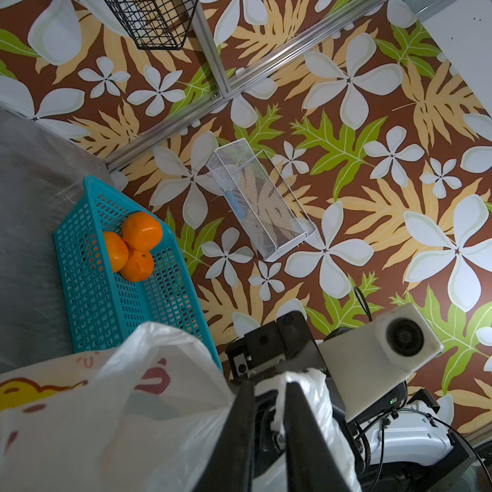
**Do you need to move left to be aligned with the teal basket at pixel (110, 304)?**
yes

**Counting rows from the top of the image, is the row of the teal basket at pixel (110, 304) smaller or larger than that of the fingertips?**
smaller

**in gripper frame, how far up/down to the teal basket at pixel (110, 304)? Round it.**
down by 0.14 m

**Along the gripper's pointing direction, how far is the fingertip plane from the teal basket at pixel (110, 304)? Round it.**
0.23 m

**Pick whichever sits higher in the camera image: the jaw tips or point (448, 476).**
the jaw tips

